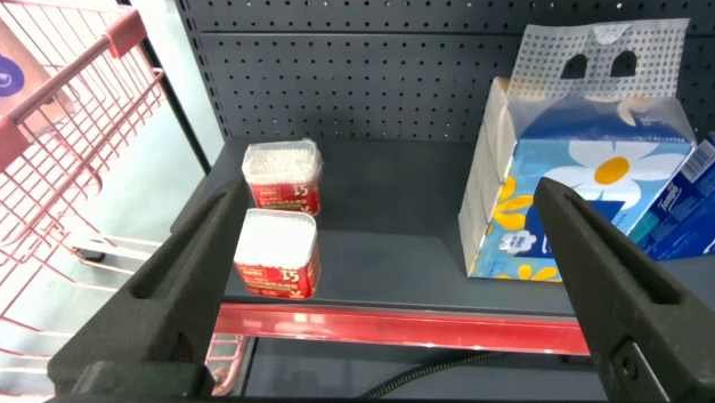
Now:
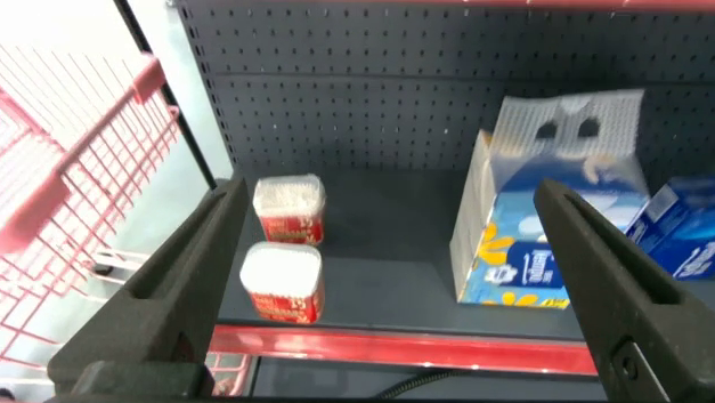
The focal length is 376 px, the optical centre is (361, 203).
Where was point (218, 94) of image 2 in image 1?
[206, 55]
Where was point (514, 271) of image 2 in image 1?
[533, 238]
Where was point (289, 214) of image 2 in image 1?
[281, 180]
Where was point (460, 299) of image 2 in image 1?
[470, 273]
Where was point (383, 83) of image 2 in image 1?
[385, 41]
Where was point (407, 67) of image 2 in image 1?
[412, 21]
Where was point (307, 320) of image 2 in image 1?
[300, 295]
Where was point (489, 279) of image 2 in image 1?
[505, 247]
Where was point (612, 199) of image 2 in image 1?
[652, 146]
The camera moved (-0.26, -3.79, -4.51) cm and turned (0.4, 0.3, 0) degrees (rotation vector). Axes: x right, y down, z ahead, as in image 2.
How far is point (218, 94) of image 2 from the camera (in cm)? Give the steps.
Same point in image 1: (206, 55)
Lens distortion: small
Corrected for the turn = (206, 55) rotated by (-0.4, -0.3, 0) degrees = (204, 58)
Disparity in y = 58 − 94 = -36 px
Pixels from centre = 58 − 203 = -145 px
Depth = (focal length × move down − pixels from centre × move ahead) / disparity = (376 × (-3.79) − (-145) × (-4.51)) / (-36) = (-1425.04 − 653.95) / (-36) = -2078.99 / (-36) = 57.7 cm
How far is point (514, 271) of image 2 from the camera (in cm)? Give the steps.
Same point in image 1: (533, 238)
Lens distortion: small
Corrected for the turn = (533, 238) rotated by (-0.4, -0.3, 0) degrees = (531, 241)
Disparity in y = 241 − 271 = -30 px
Pixels from centre = 241 − 203 = 38 px
Depth = (focal length × move down − pixels from centre × move ahead) / disparity = (376 × (-3.79) − 38 × (-4.51)) / (-30) = (-1425.04 − (-171.38)) / (-30) = -1253.66 / (-30) = 41.8 cm
